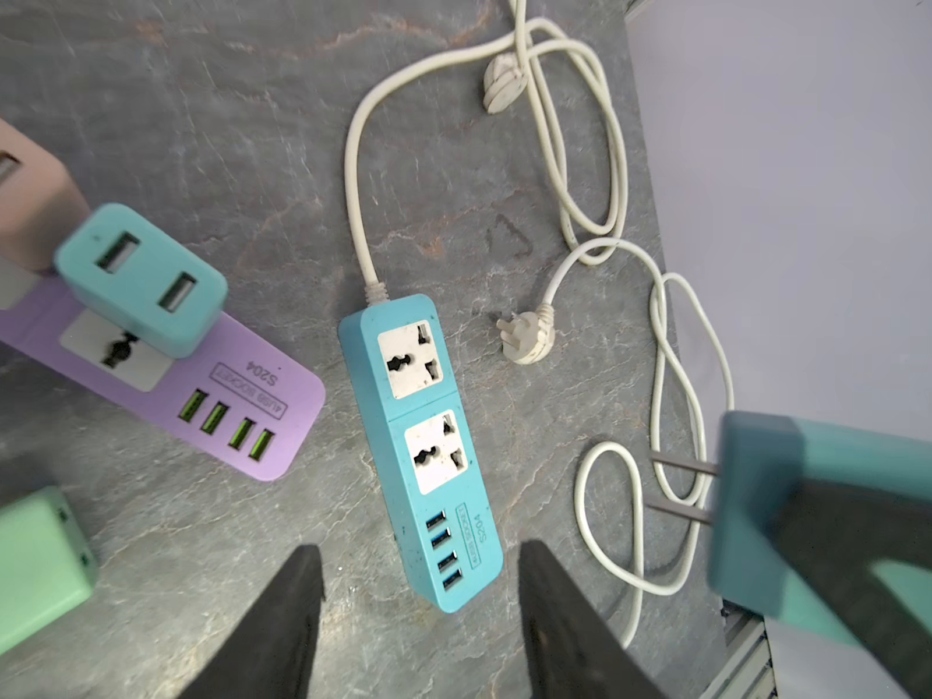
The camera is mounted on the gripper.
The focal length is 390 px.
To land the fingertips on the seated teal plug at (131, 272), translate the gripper 3in to the left, 2in up and 2in forward.
